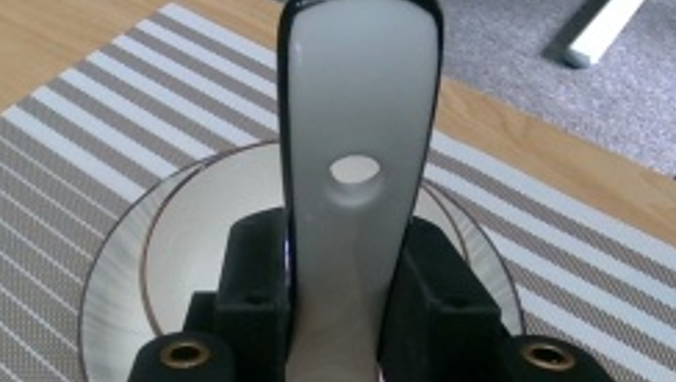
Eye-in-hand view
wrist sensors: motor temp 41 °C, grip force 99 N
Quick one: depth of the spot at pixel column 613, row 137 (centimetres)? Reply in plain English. The estimated depth of the spot at pixel column 613, row 137 from the camera is 129.6 cm.
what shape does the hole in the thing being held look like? a rounded oval
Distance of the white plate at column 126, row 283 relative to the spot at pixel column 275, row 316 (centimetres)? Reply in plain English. The spot at pixel column 275, row 316 and the white plate at column 126, row 283 sit about 20.1 cm from each other.
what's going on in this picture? a black gripper is holding a pale, dark-edged object with a hole in it, above whitish dishware on a striped placemat on a wooden table.
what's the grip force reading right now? 99 N
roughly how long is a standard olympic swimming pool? 50 metres
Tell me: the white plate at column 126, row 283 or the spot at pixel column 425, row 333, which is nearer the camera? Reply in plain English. From the camera's viewpoint, the closer of the white plate at column 126, row 283 and the spot at pixel column 425, row 333 is the spot at pixel column 425, row 333.
